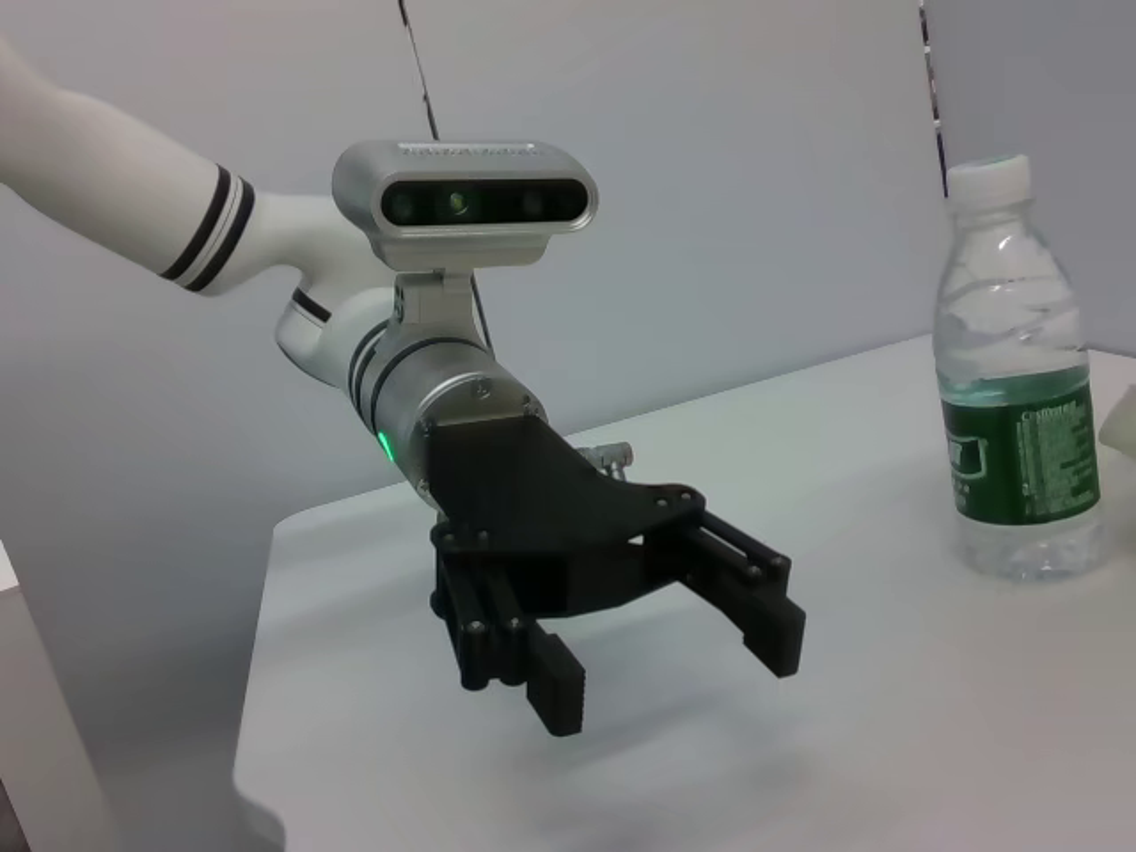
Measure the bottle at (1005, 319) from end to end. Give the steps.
Physical size ~ 17.8 cm
Edge pixels: (984, 163), (1042, 577)
Size in pixels = sqrt((1042 - 984)**2 + (577 - 163)**2) = 418 px
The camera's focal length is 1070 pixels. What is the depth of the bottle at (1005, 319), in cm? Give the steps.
Distance = focal length * physical size / size in pixels = 1070 * 17.8 / 418 = 45.6 cm
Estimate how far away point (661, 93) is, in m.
0.853
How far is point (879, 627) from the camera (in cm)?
46.5
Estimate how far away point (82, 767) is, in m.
0.898
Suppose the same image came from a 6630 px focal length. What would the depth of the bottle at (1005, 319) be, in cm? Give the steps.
Distance = focal length * physical size / size in pixels = 6630 * 17.8 / 418 = 282.3 cm
